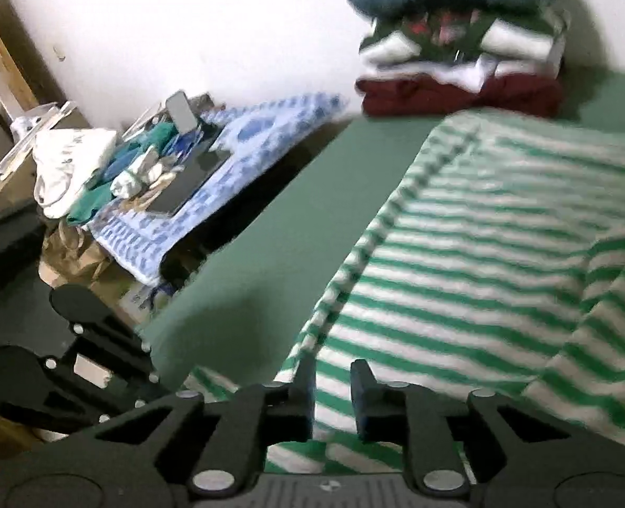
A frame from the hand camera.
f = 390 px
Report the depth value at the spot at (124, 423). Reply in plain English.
From the viewpoint of this photo, the spot at (124, 423) is 7.5 centimeters away.
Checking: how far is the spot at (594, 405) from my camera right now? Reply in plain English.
The estimated depth of the spot at (594, 405) from the camera is 13.8 centimeters.
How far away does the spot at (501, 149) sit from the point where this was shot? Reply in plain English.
The distance from the camera to the spot at (501, 149) is 33.9 centimeters.
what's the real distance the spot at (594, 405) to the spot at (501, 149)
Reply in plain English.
Measured point to point, the spot at (594, 405) and the spot at (501, 149) are 27.1 centimeters apart.
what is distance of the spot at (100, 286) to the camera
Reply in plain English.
The spot at (100, 286) sits 121.8 centimeters from the camera.
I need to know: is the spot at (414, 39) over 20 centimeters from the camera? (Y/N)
Y
